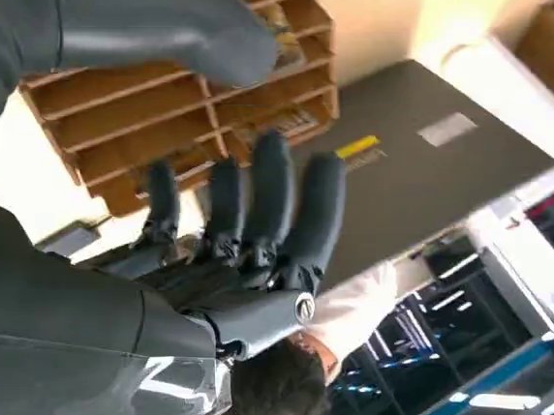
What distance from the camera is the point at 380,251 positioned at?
405 mm

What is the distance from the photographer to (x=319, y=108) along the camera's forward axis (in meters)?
0.339

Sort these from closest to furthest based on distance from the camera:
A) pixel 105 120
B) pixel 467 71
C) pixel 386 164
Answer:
pixel 105 120, pixel 386 164, pixel 467 71

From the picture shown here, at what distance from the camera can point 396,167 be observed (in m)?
0.467

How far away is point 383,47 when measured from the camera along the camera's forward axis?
1.770 feet

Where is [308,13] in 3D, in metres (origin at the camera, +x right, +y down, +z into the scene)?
(0.022, -0.139, 0.295)

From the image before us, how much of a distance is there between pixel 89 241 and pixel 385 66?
0.460 metres

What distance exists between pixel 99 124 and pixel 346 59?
350 mm

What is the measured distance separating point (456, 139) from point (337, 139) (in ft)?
0.449

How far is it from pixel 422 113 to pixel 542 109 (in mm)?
225

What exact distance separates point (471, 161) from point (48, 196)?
18.22 inches

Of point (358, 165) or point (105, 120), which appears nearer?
point (105, 120)

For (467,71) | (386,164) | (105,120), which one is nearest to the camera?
(105,120)

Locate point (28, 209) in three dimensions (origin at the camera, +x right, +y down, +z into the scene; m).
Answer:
(-0.270, 0.002, 0.451)

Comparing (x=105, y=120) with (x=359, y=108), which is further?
(x=359, y=108)

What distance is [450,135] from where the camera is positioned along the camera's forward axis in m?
0.487

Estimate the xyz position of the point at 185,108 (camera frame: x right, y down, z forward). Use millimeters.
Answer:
(-61, -66, 279)

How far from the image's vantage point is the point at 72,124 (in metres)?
0.263

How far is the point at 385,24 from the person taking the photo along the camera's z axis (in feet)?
1.649

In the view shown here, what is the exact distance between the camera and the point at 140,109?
10.76 inches

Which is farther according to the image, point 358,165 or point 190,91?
point 358,165

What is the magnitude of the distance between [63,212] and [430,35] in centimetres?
52.6

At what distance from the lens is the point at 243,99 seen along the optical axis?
31.2cm
